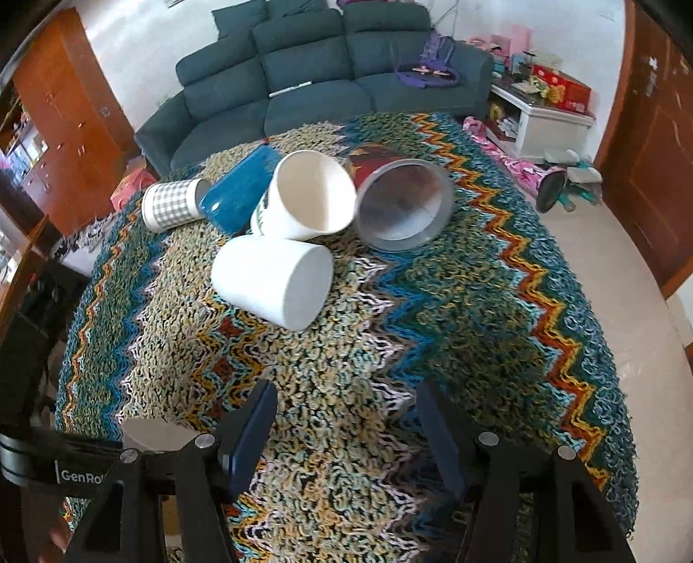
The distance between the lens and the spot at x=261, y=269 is 186 mm.
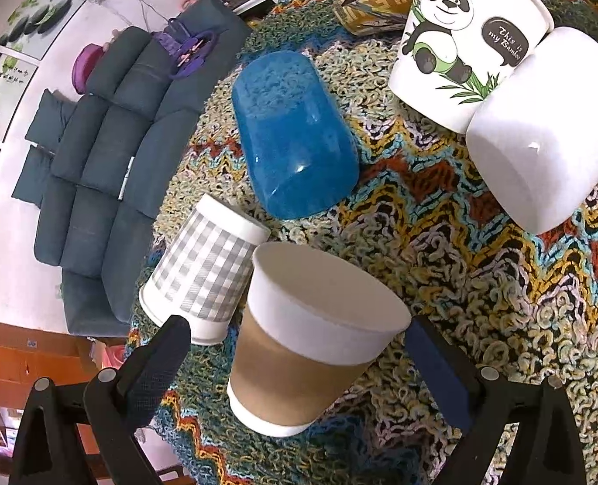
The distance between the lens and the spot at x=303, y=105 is 135 mm.
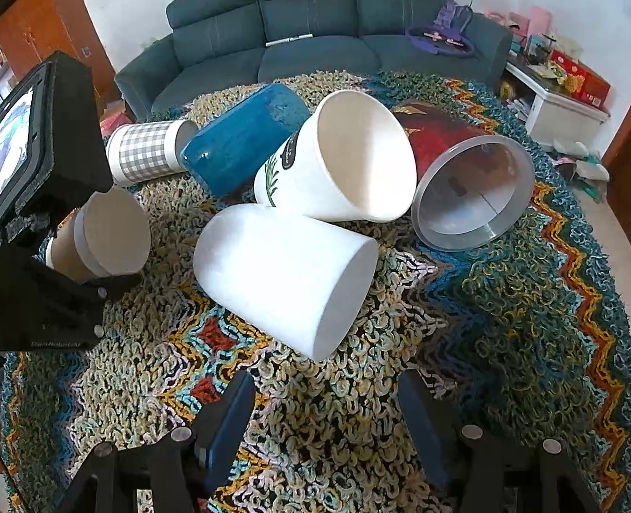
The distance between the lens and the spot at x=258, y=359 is 154 mm.
